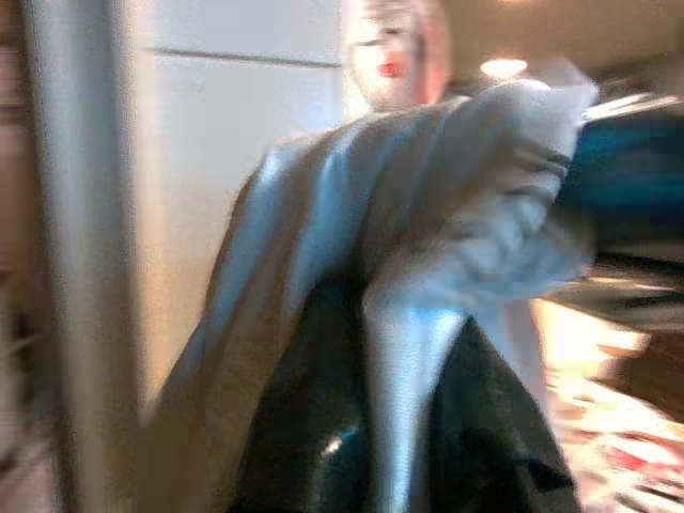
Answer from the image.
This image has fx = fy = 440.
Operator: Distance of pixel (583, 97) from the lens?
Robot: 2.9 in
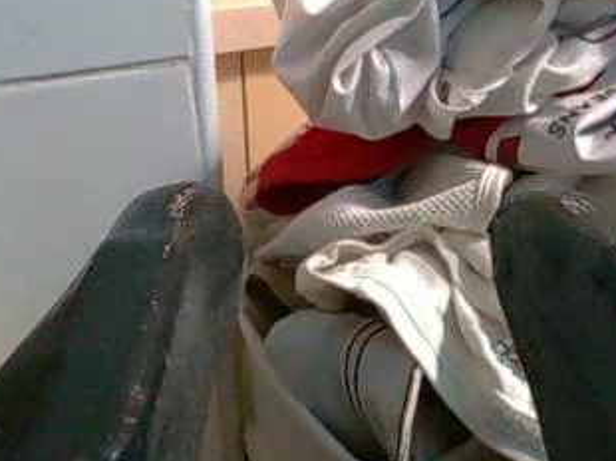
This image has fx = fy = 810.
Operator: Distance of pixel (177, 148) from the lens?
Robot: 13.7 in
